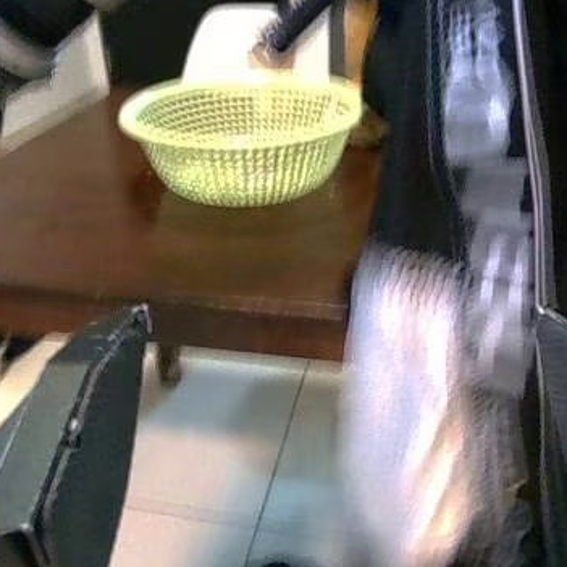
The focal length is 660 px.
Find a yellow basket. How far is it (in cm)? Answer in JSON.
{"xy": [228, 142], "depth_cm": 70.7}
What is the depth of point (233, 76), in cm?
89.2
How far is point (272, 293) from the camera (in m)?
0.61
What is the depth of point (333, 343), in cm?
58.7
